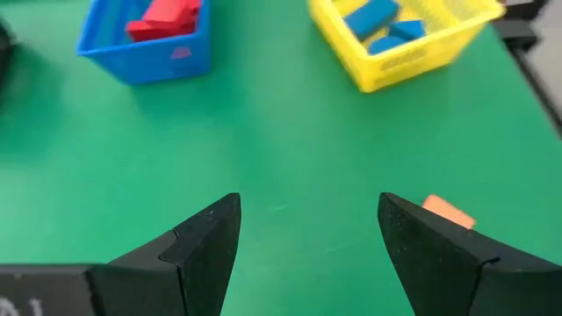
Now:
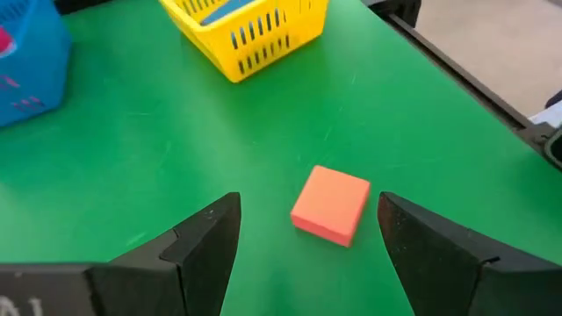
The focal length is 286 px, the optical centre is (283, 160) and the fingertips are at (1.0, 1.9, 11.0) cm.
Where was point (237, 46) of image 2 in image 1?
[382, 69]
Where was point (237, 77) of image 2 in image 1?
[369, 89]
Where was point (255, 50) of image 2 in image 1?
[394, 72]
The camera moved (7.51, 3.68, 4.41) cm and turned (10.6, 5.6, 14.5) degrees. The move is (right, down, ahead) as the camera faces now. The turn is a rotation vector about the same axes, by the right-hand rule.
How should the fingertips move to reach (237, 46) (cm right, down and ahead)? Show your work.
Same point in image 1: (382, 69)
Lens distortion: small
With the camera's turn undone = (382, 69) rotated by (-10.6, -5.6, -14.5) degrees = (331, 109)
Shift in x = 331 - 237 = 94 px
Pixels from centre = 331 - 283 = 48 px
Depth = (focal length * move right - pixels from centre * move ahead) / shift = (286 * 7.51 - 48 * 4.41) / 94 = (2147.86 - 211.68) / 94 = 1936.18 / 94 = 20.6 cm
Right of the camera = (x - centre x) * depth / focal length = (237 - 283) * 20.6 / 286 = -3.3 cm
Down from the camera = (y - centre y) * depth / focal length = (46 - 160) * 20.6 / 286 = -8.2 cm
Offset = (right, down, depth) - fingertips = (-3.3, -8.2, 20.6) - (1.0, 1.9, 11.0) = (-4.3, -10.1, 9.6) cm
Between the fingers? no
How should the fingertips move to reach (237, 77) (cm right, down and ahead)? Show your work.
Same point in image 1: (369, 89)
Lens distortion: small
With the camera's turn undone = (369, 89) rotated by (-10.6, -5.6, -14.5) degrees = (324, 129)
Shift in x = 324 - 237 = 87 px
Pixels from centre = 324 - 283 = 41 px
Depth = (focal length * move right - pixels from centre * move ahead) / shift = (286 * 7.51 - 41 * 4.41) / 87 = (2147.86 - 180.81) / 87 = 1967.05 / 87 = 22.6 cm
Right of the camera = (x - centre x) * depth / focal length = (237 - 283) * 22.6 / 286 = -3.6 cm
Down from the camera = (y - centre y) * depth / focal length = (77 - 160) * 22.6 / 286 = -6.6 cm
Offset = (right, down, depth) - fingertips = (-3.6, -6.6, 22.6) - (1.0, 1.9, 11.0) = (-4.6, -8.5, 11.6) cm
Between the fingers? no
